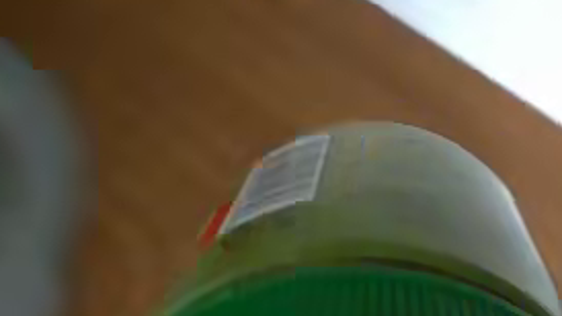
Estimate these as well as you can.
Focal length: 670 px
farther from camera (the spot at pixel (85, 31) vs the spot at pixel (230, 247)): The spot at pixel (85, 31).
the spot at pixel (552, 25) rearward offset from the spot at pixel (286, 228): 43 centimetres.
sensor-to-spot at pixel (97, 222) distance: 55 centimetres.
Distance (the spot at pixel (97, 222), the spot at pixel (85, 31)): 18 centimetres.
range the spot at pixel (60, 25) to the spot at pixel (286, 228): 57 centimetres.
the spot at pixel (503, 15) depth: 55 centimetres.
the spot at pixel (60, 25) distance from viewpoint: 61 centimetres.
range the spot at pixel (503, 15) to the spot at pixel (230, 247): 52 centimetres.
